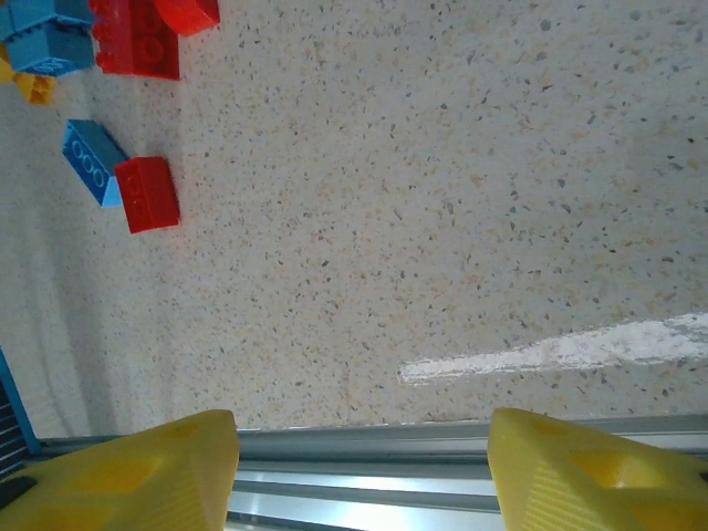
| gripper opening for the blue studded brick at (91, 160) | 3.8 cm |
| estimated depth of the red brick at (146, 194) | 28.5 cm |
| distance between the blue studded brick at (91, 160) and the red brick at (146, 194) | 7.4 cm |
